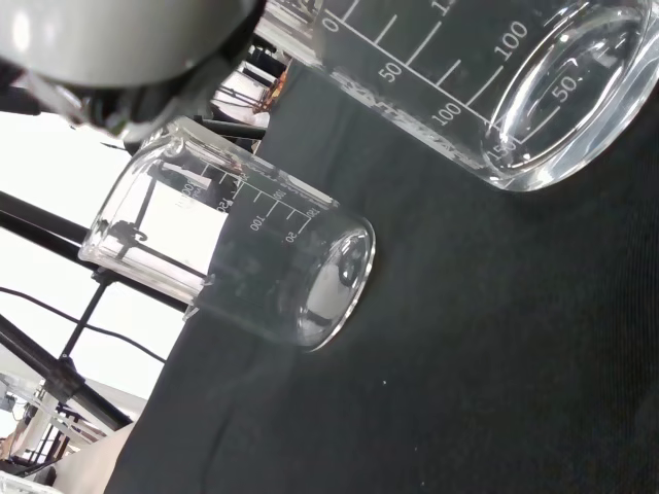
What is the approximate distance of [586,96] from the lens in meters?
0.142

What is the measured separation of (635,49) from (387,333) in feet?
0.349

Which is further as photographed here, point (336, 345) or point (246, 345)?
point (246, 345)

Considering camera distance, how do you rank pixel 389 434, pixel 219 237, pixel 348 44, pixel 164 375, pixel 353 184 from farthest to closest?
1. pixel 164 375
2. pixel 353 184
3. pixel 219 237
4. pixel 389 434
5. pixel 348 44

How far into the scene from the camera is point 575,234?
0.474ft

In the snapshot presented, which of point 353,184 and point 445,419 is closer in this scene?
point 445,419

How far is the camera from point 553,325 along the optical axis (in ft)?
0.447

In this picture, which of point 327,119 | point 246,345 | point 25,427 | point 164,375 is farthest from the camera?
point 25,427

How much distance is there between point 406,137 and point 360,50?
13.7 cm

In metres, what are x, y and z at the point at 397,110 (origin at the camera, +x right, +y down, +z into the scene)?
(0.016, -0.034, 0.154)

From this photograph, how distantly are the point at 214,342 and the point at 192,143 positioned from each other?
0.708 feet

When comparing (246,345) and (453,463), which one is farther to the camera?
(246,345)

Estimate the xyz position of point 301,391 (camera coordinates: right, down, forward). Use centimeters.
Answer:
(-1.2, 5.5, 24.3)

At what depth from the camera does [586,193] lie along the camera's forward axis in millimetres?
148

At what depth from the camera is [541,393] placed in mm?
130

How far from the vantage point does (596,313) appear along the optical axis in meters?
0.127

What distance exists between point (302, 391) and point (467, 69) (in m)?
0.146

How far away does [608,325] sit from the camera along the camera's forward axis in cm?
12.3

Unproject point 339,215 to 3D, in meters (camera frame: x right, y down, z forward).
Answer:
(0.003, -0.013, 0.252)

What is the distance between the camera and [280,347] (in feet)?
0.946

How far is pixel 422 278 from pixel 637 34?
90 mm

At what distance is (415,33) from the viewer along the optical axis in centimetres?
13.4

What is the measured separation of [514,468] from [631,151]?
73 millimetres
